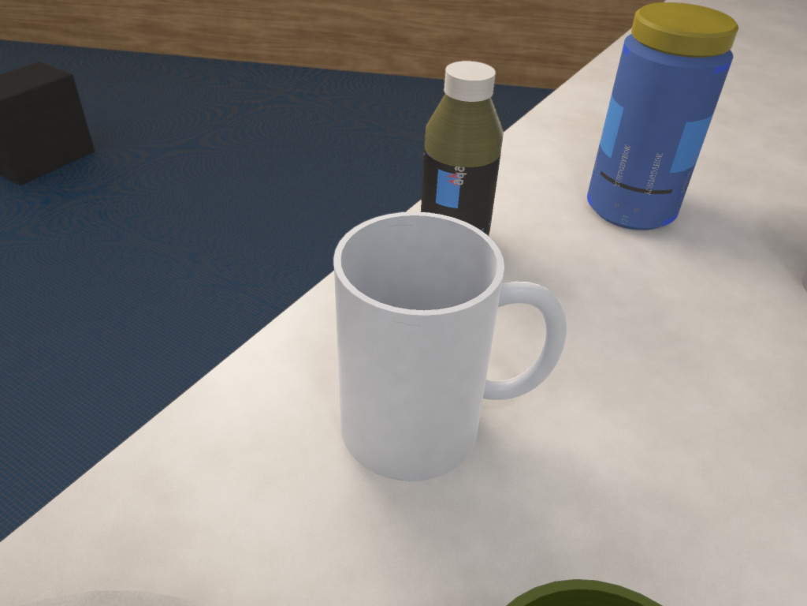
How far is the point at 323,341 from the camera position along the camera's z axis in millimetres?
412

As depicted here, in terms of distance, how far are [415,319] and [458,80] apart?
0.194m

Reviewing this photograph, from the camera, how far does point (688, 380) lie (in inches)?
15.64

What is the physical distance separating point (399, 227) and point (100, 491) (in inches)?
7.55

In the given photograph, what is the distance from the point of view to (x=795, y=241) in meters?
0.511

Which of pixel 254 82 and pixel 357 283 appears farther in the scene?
pixel 254 82

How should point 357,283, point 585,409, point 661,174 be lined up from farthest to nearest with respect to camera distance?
point 661,174 → point 585,409 → point 357,283

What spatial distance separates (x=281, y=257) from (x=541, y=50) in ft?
5.155

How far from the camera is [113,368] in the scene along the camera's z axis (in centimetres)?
160.4

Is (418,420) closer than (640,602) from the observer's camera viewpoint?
No

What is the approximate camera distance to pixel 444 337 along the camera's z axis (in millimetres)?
276

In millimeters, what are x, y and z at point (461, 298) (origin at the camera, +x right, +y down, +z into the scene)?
(29, -2, 341)

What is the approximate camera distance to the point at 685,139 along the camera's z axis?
0.461 metres

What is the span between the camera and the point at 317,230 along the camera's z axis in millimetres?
2063

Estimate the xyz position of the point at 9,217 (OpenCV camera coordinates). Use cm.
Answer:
(-119.2, -25.9, 205.9)

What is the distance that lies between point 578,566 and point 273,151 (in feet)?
7.480

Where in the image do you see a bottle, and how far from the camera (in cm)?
(463,147), 41.7 cm

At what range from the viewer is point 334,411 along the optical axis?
14.59 inches
